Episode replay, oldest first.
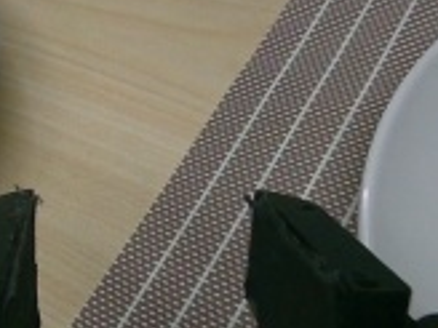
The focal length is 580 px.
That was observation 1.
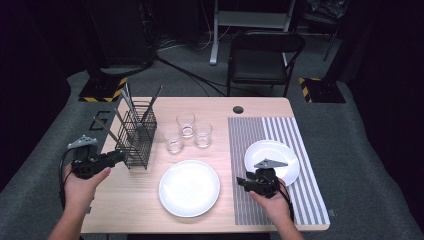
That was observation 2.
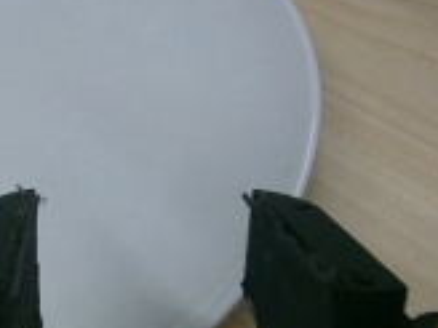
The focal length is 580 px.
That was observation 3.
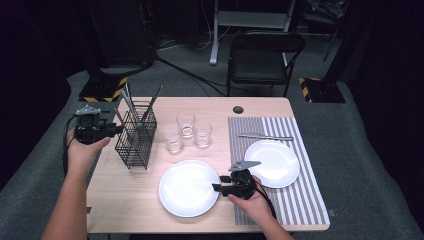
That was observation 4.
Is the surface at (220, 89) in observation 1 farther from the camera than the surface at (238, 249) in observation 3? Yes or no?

yes

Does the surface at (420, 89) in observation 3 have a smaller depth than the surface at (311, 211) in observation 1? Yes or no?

no

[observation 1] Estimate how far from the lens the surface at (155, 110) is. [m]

0.197

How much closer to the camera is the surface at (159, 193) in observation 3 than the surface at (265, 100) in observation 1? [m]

0.026

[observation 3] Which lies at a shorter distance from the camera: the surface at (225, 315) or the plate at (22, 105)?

surface at (225, 315)

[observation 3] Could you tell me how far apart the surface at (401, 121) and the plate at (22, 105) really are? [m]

0.121

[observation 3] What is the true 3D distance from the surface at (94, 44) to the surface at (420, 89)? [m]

0.107

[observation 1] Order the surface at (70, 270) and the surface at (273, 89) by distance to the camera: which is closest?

surface at (70, 270)

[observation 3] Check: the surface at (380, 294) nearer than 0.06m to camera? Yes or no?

no

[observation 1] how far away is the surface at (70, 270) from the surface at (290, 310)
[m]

0.097

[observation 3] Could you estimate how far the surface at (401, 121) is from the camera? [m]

0.184

